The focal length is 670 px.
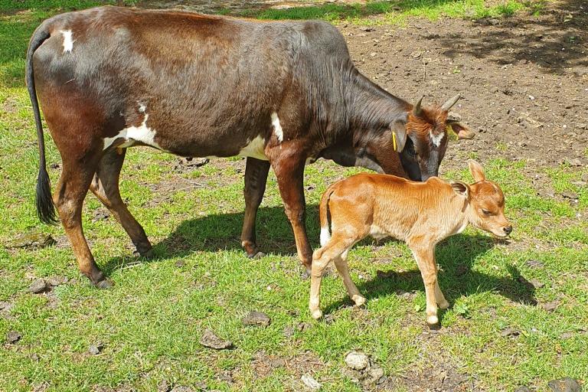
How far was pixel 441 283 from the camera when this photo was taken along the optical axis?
20.4 ft

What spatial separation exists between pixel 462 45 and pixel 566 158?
4.41 metres

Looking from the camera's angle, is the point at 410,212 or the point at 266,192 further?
the point at 266,192

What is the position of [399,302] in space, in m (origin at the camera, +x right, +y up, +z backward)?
(0.93, -0.94, -5.95)

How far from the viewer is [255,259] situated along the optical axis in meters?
6.73

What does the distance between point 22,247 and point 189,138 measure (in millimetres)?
2207

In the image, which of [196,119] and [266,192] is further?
[266,192]

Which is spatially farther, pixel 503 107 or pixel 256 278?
pixel 503 107

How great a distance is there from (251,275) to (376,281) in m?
1.18

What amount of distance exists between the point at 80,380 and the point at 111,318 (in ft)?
2.54

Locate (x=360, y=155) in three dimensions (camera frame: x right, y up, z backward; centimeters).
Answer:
(67, 41, -679)

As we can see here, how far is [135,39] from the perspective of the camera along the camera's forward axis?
19.3 ft

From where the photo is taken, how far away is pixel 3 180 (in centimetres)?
828

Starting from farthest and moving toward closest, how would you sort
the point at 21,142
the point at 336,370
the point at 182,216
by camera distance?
1. the point at 21,142
2. the point at 182,216
3. the point at 336,370

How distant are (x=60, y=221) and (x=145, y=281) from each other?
130 centimetres

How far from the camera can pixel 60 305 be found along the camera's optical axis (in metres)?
5.93

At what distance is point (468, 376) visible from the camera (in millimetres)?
5109

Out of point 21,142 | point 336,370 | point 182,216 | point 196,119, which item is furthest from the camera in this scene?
point 21,142

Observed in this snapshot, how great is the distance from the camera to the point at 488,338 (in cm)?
549

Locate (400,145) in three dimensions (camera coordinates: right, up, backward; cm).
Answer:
(98, 47, -619)

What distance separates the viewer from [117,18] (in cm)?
596

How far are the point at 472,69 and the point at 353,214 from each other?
6.66 metres

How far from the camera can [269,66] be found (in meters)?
6.12
